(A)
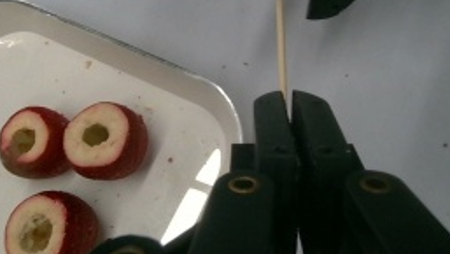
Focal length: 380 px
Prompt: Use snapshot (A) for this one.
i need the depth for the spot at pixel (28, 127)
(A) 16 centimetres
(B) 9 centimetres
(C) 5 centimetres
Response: (A)

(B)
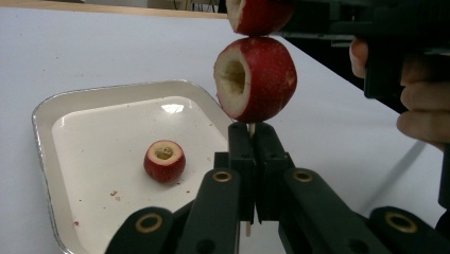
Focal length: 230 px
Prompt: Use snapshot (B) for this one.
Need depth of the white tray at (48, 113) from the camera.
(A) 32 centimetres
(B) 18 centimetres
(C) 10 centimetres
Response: (B)

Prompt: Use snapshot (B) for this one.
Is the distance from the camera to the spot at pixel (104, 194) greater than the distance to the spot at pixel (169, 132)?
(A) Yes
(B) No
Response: (B)

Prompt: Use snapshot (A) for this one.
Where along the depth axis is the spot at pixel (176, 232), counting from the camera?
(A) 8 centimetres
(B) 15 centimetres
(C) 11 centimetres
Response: (B)

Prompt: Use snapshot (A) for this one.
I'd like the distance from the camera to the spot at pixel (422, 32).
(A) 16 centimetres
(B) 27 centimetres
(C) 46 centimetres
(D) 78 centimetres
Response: (A)

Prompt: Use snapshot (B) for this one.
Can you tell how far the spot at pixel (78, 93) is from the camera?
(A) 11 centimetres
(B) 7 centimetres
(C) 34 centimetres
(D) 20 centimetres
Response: (D)

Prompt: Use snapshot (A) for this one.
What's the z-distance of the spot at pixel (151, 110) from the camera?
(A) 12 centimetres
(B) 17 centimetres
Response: (B)

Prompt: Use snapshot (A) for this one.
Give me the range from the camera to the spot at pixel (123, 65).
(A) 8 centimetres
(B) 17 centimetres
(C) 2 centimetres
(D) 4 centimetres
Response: (B)

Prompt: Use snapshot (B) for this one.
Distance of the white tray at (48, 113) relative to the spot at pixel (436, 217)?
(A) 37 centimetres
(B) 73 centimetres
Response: (A)

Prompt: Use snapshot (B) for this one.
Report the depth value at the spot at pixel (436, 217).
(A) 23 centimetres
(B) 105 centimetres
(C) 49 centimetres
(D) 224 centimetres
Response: (A)

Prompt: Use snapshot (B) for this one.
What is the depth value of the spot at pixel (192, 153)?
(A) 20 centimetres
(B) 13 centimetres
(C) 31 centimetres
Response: (A)

